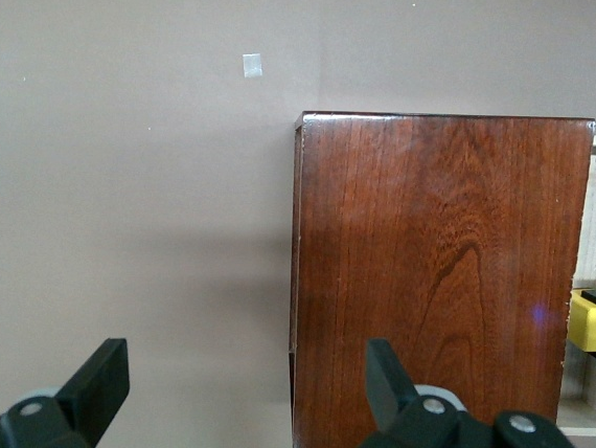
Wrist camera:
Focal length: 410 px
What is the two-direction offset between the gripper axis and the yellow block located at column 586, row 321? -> right by 34.1 cm, then down by 8.7 cm
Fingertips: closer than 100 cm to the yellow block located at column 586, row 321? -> yes
